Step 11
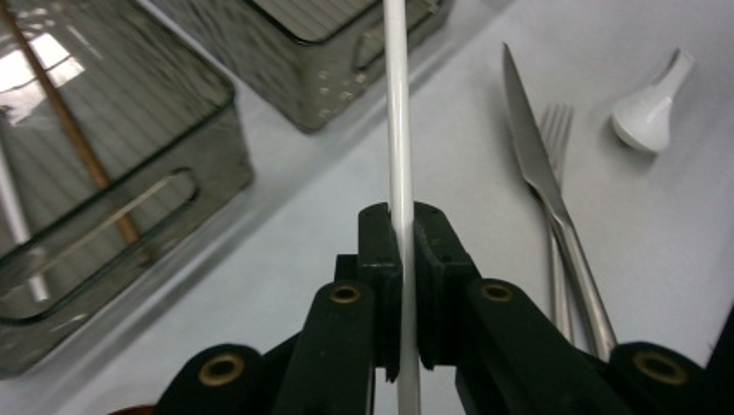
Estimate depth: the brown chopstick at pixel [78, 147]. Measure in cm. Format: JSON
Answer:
{"value_cm": 21.1}
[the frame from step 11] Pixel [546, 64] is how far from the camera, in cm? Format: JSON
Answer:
{"value_cm": 28.2}
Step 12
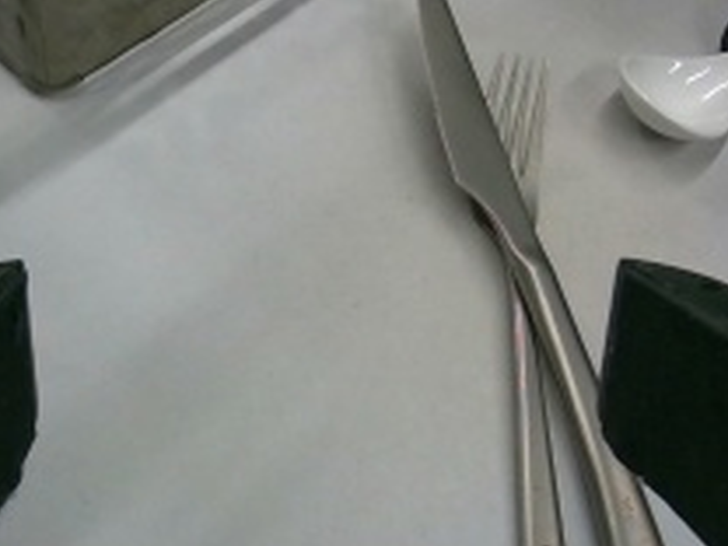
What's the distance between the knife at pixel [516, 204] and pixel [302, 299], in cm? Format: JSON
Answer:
{"value_cm": 7.4}
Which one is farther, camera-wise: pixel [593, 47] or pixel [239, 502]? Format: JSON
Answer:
{"value": "pixel [593, 47]"}
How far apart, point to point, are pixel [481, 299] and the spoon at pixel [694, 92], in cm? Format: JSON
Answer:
{"value_cm": 12.5}
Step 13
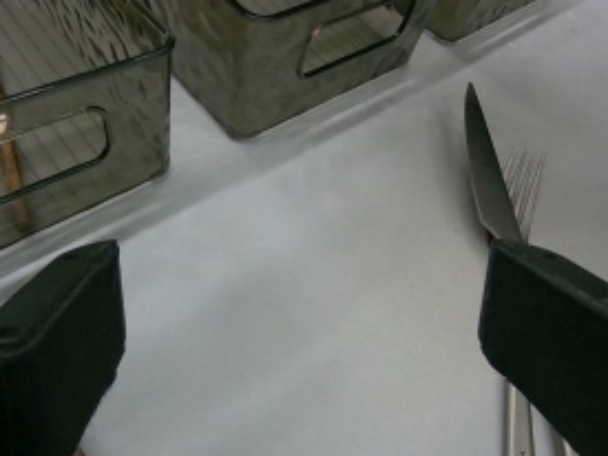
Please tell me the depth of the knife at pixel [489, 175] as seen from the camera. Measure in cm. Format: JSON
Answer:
{"value_cm": 26.4}
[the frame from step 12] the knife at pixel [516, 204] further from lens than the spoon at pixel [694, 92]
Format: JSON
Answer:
{"value": false}
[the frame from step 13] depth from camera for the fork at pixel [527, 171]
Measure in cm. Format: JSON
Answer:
{"value_cm": 29.9}
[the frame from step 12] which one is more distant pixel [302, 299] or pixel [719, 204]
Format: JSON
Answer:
{"value": "pixel [719, 204]"}
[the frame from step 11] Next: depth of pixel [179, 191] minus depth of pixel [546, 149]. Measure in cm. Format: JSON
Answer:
{"value_cm": -8.9}
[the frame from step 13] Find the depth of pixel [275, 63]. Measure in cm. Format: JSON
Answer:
{"value_cm": 22.9}
